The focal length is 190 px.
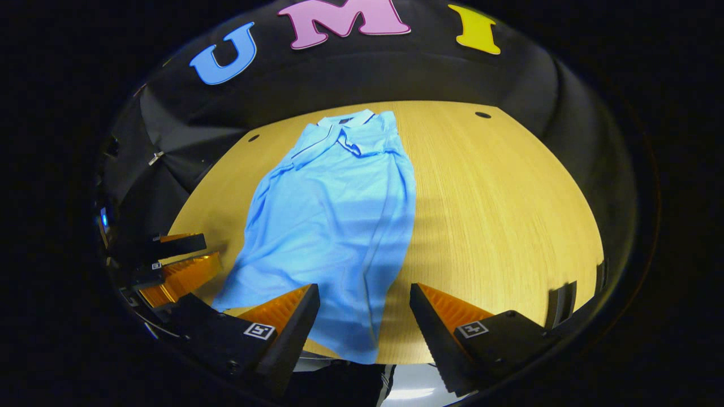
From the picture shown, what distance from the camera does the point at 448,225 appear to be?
0.215 m

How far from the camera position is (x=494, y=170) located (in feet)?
0.857

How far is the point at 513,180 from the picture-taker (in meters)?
0.239

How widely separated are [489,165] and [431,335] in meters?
0.328

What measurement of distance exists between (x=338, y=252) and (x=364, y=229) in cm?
4.7

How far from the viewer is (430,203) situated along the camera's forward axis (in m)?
0.244

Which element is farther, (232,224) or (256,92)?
(256,92)

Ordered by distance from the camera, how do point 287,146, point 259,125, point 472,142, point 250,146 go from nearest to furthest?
point 472,142
point 287,146
point 250,146
point 259,125

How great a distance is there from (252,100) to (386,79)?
516mm

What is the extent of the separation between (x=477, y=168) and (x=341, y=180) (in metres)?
0.246

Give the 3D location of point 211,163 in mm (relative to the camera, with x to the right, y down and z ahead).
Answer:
(-770, -256, 654)

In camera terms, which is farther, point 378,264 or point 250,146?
point 250,146

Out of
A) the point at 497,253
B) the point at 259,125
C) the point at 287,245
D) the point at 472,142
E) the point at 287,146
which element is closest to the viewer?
the point at 497,253

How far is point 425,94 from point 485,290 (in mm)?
685

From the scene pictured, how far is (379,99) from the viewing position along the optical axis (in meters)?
0.560

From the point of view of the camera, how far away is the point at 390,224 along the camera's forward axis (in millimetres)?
222

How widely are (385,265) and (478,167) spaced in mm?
255

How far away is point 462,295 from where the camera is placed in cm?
15.5

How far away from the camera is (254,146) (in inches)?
20.97

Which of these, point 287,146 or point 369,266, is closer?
point 369,266

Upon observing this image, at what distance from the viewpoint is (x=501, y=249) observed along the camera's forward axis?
0.576 feet

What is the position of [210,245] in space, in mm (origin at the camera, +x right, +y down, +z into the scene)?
(-309, 86, 264)

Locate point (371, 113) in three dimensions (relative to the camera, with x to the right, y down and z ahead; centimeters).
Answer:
(2.6, -31.7, 46.7)
